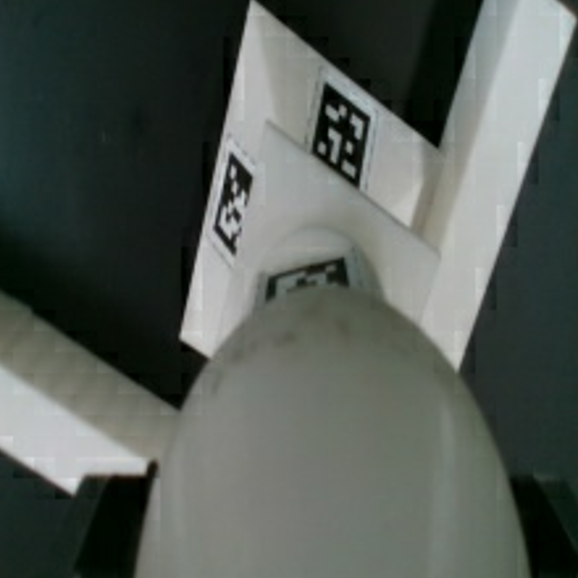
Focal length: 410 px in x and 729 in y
What's the straight distance from the point at <40, 392> over to the point at <135, 22> (metres)? Leave out the unit. 0.091
Is the point at <476, 261> more in the foreground than the point at <40, 161>? (Y/N) Y.
Guess how far the point at <539, 355> is from the lens. (Unit: metres) Leave out the unit. 0.196
Depth to the point at <135, 22>, please. (Unit: metres) Leave out the unit. 0.170
Please estimate how far the point at <555, 106> lies from the point at <539, 355>. (Unit: metres) Leave out the unit. 0.065
Depth reading at the point at <555, 106> (metres)? Leave out the unit. 0.177
